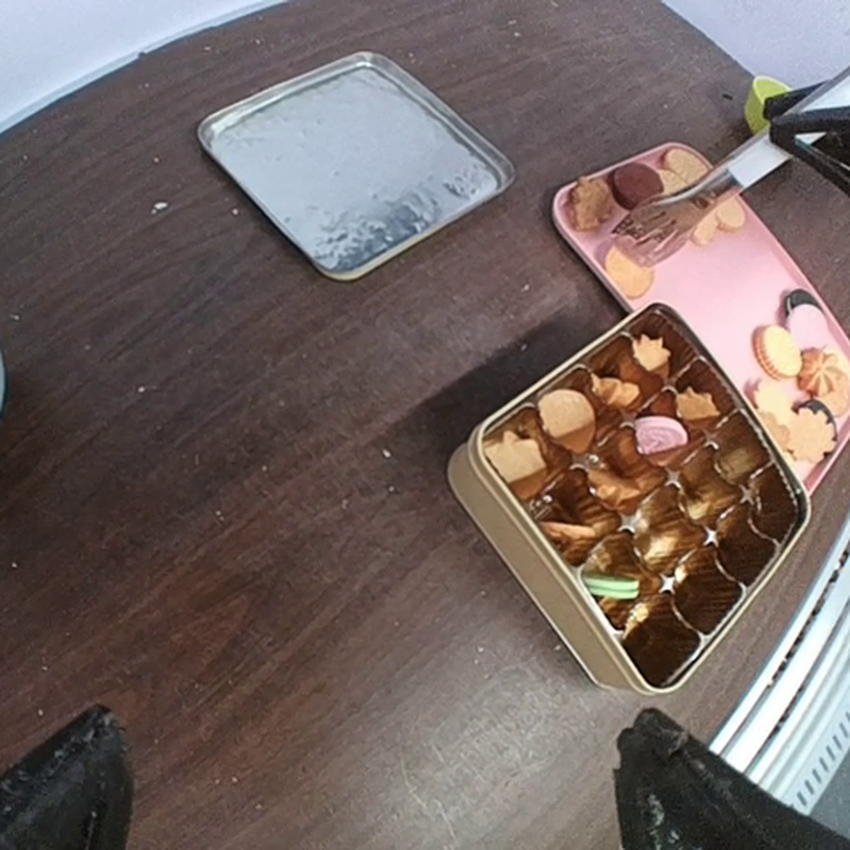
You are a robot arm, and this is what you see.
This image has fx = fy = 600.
[request] Consider the tan cookie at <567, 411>. Is the metal tray at <346, 151> to its right or its left in the image?
[reply] Left
[request] Starting at the tan cookie in the picture, would you move down or up to reach the metal tray at <346, 151>?
[reply] Up
